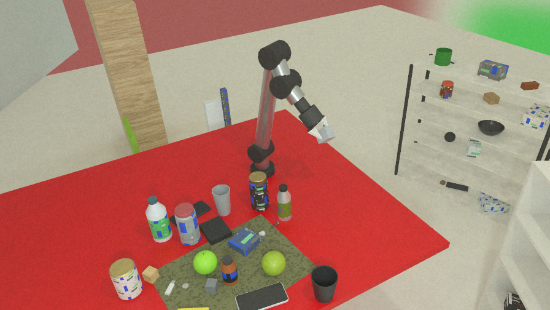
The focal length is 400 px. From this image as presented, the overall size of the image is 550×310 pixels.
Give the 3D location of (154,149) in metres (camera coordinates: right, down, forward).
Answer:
(-0.573, -0.028, 1.906)

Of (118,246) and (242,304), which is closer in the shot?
(242,304)

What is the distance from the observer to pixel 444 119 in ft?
8.294

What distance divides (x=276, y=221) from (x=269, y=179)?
0.875ft

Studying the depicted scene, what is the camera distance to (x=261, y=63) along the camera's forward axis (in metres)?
1.356

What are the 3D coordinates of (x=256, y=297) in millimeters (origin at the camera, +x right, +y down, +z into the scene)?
(-53, 419, 1184)

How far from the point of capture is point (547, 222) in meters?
1.469

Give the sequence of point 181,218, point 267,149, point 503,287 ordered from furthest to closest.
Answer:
1. point 503,287
2. point 267,149
3. point 181,218

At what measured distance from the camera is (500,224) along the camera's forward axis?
2.442 metres

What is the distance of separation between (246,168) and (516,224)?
3.576ft

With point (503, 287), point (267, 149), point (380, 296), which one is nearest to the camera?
point (267, 149)

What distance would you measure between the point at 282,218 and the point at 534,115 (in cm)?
151.8

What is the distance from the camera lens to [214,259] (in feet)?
4.122

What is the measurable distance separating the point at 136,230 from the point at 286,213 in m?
0.549

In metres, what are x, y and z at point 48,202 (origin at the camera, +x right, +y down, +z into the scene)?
(-0.913, 0.191, 1.616)

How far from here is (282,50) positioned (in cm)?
133.4

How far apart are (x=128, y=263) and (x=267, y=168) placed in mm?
680

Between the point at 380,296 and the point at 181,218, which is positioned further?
the point at 380,296

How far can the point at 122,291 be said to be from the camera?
46.55 inches

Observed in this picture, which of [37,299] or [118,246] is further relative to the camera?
[118,246]

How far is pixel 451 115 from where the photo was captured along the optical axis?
8.425 ft

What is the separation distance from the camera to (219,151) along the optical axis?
1.859 meters

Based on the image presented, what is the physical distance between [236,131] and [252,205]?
59.5 centimetres
